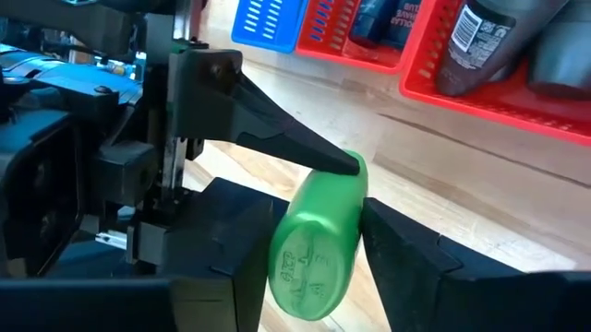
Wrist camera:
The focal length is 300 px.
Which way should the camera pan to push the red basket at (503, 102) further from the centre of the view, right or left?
Left
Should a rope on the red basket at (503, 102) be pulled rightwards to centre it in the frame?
No
